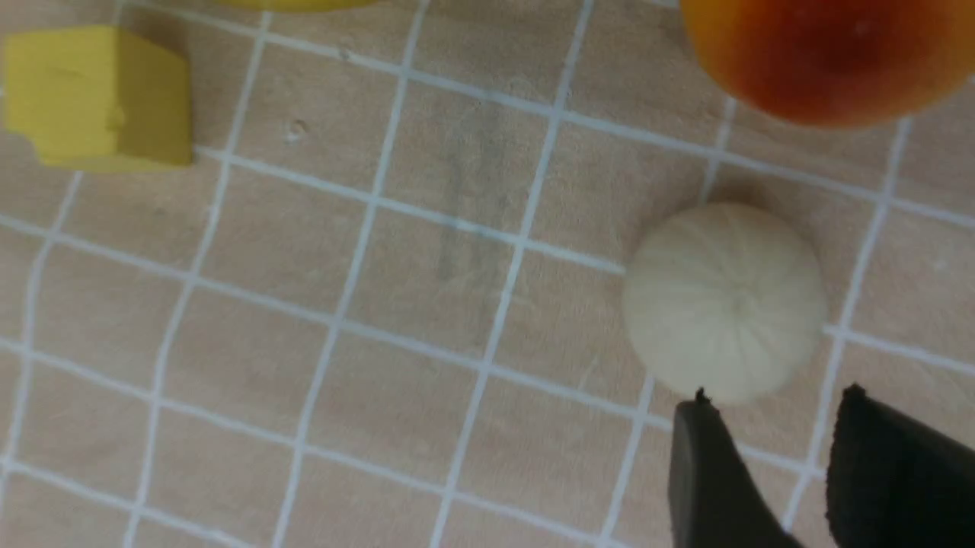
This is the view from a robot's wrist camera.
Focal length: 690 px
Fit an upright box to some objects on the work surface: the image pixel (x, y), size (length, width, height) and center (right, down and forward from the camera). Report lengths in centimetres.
- white round object: [727, 301], [5.4, 5.3, 2.9], [6.7, 0.8, 19.6] cm
- yellow object: [92, 98], [3.9, 3.8, 4.0], [-11.9, -5.1, 22.3] cm

